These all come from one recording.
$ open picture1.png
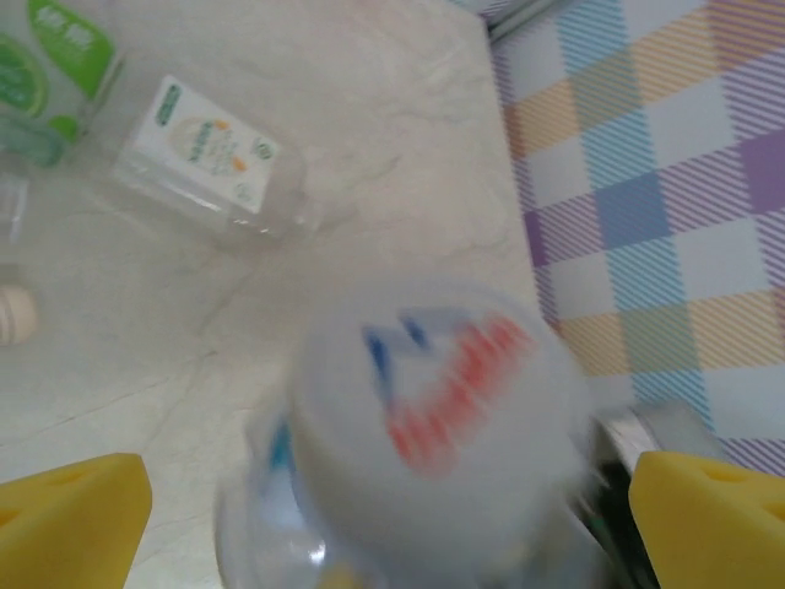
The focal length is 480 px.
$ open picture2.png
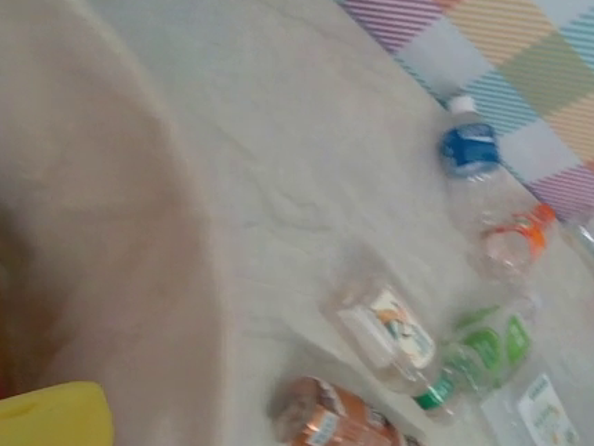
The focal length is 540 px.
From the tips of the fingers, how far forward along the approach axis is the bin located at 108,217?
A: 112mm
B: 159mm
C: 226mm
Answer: A: 112mm
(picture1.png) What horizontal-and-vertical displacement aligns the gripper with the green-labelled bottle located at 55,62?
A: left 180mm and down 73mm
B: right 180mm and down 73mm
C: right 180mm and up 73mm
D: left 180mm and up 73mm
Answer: D: left 180mm and up 73mm
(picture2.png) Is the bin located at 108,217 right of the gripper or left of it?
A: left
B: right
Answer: A: left
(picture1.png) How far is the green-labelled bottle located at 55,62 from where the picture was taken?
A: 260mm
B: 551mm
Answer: A: 260mm
